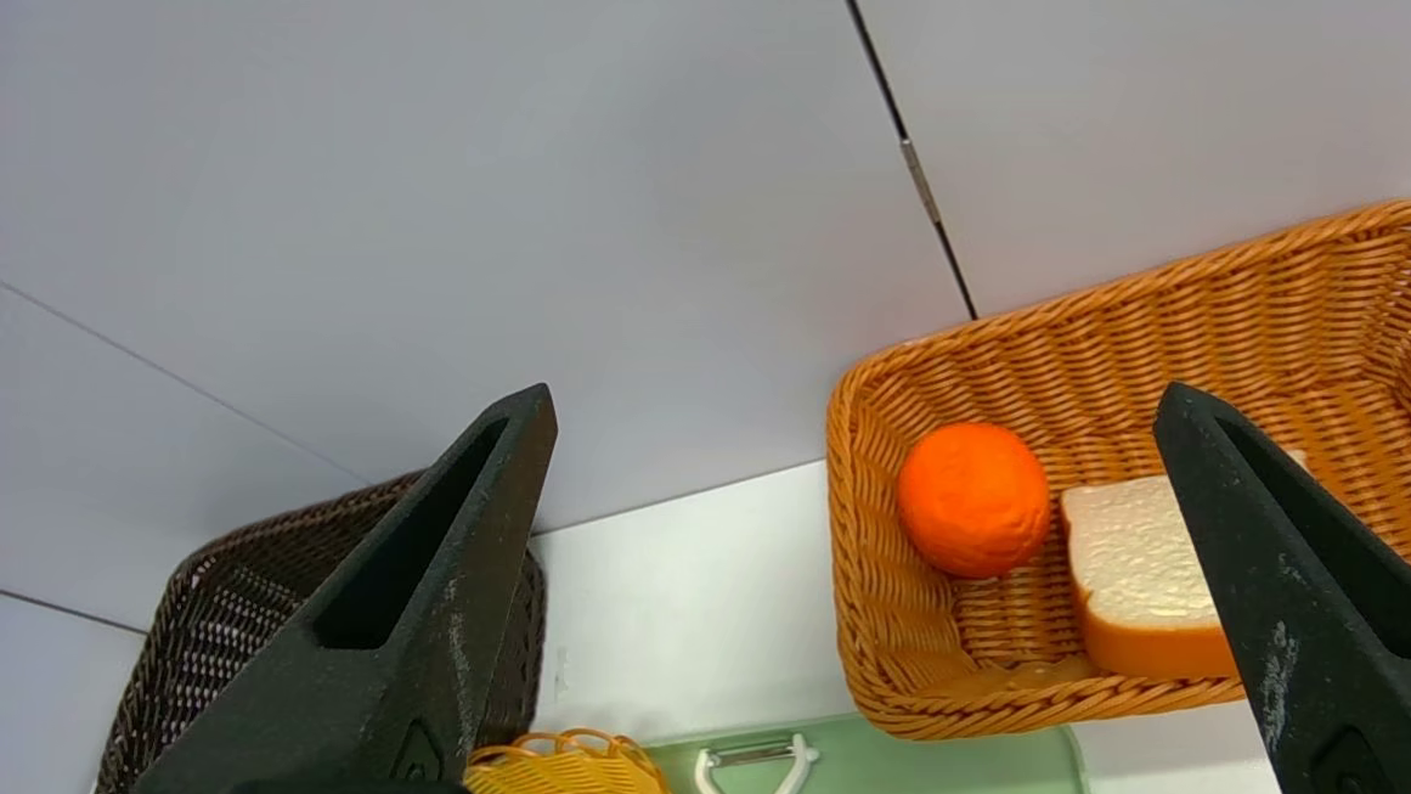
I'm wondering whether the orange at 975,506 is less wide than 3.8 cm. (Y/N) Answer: N
